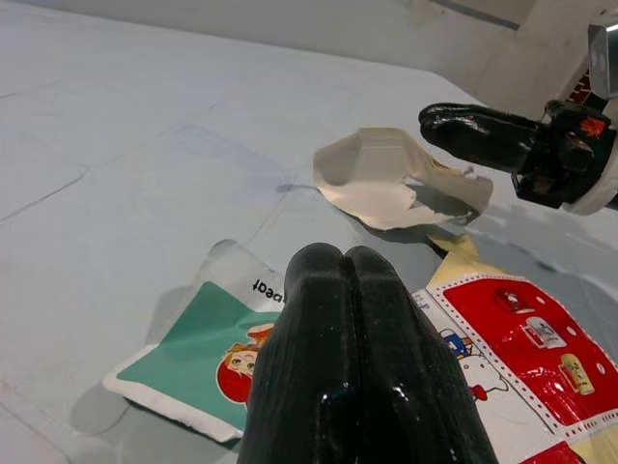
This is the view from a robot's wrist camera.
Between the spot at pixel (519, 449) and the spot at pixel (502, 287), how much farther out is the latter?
Roughly 78 mm
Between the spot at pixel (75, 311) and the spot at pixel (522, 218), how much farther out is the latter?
Roughly 200 mm
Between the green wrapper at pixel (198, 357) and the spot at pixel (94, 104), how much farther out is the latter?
Roughly 164 mm
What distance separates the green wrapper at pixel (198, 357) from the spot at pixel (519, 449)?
Roughly 125 mm
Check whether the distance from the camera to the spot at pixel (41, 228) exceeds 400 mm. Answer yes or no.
No
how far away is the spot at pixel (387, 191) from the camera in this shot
Roughly 288 mm
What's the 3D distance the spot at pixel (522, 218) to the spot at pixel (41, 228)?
Roughly 370 mm
